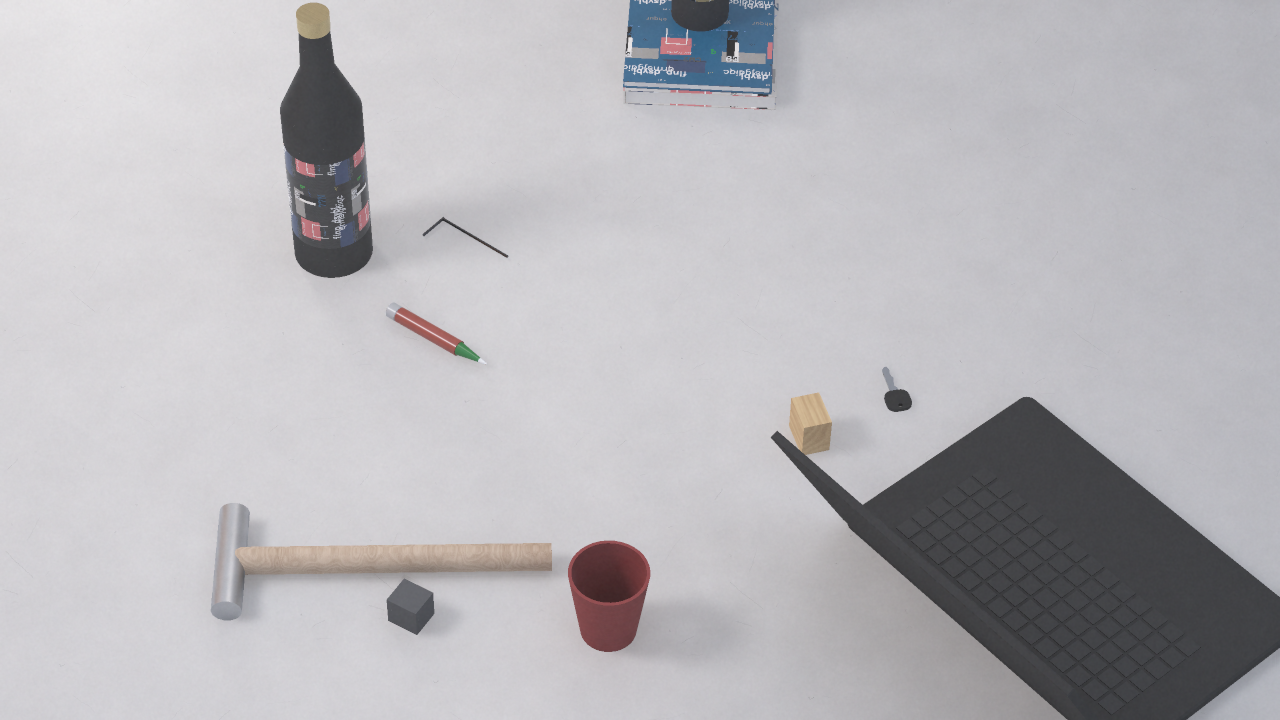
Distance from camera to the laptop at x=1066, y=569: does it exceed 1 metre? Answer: Yes.
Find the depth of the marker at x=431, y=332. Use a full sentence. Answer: The marker at x=431, y=332 sits 2.72 metres from the camera.
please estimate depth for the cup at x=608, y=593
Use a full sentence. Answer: The depth at the cup at x=608, y=593 is 2.51 metres.
